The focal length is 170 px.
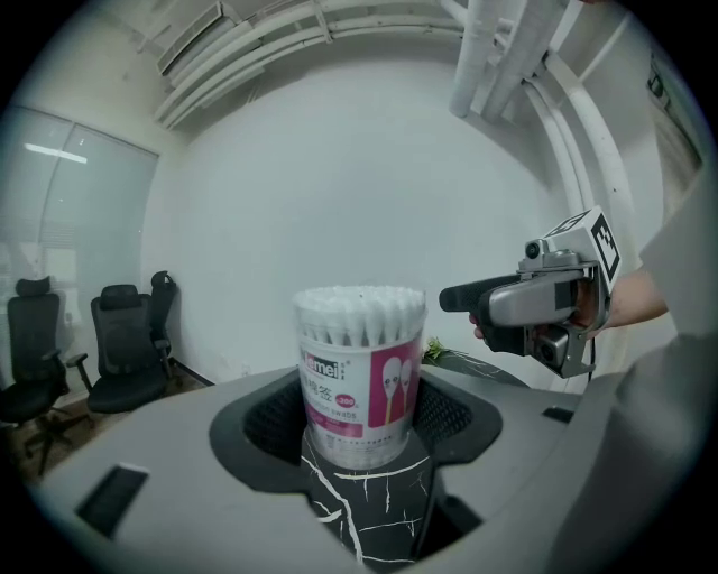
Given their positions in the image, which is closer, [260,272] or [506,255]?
[506,255]

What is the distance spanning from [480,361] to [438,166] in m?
0.977

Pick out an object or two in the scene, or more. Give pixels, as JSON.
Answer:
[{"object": "cotton swab container", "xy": [359, 387]}]

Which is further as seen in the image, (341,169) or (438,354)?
(341,169)

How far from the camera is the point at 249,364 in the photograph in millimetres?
1053

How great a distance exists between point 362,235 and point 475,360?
0.785 metres

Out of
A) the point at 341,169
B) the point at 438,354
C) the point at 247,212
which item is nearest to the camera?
the point at 438,354

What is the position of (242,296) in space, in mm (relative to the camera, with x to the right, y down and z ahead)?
(-786, 79, 1027)

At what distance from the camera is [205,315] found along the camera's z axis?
114.9 centimetres

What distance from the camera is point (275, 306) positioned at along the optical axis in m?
0.968

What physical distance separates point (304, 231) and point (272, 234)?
0.763 feet

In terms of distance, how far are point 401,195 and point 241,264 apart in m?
1.080

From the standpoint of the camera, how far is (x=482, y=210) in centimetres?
71.6

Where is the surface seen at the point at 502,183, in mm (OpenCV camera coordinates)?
(788, -559, 682)

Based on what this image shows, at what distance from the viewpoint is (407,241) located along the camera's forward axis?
31.41 inches

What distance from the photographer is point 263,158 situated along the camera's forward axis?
38.03 inches

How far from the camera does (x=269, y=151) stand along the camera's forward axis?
95.3 cm

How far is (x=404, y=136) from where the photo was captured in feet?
2.526
